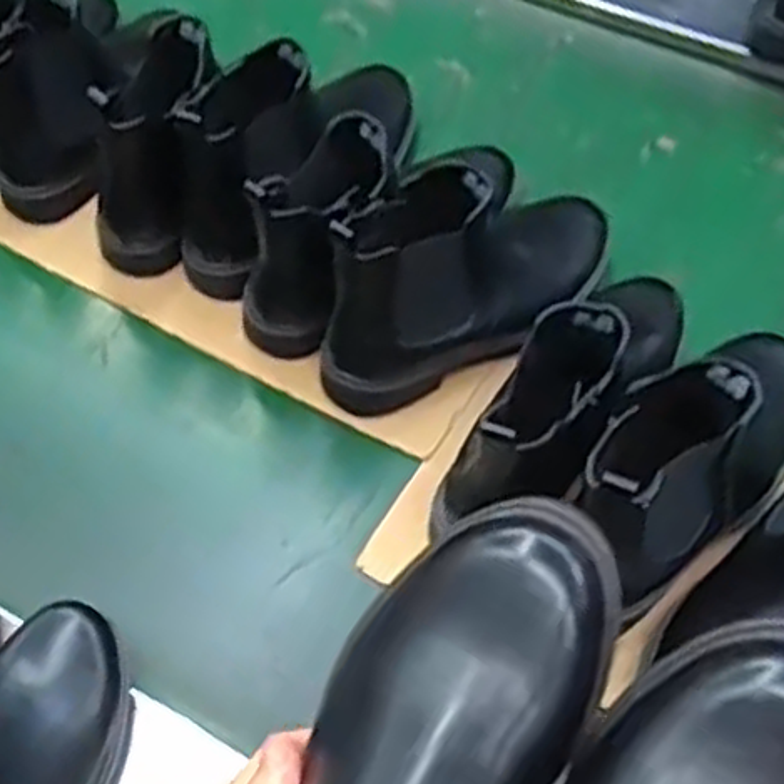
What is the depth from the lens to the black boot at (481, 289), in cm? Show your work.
Edges: (319, 363), (605, 216)
Actual size across the view ≈ 23.4 cm
Apparent size = √((605 − 319)² + (363 − 216)²) = 322 px
Focal length ≈ 1050 px
Distance from the camera = focal length × actual size ÷ apparent size = 1050 × 23.4 ÷ 322 = 76.3 cm
